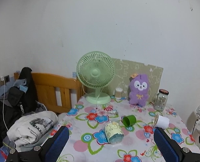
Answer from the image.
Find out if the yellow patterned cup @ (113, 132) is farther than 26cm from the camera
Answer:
yes
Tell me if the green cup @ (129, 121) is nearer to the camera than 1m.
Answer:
yes
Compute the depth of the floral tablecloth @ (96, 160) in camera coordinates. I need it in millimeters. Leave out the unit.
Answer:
258
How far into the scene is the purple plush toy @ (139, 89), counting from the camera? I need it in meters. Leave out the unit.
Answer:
0.632
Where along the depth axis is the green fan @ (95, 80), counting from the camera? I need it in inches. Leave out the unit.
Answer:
22.0
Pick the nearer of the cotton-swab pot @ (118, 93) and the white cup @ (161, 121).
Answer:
white cup
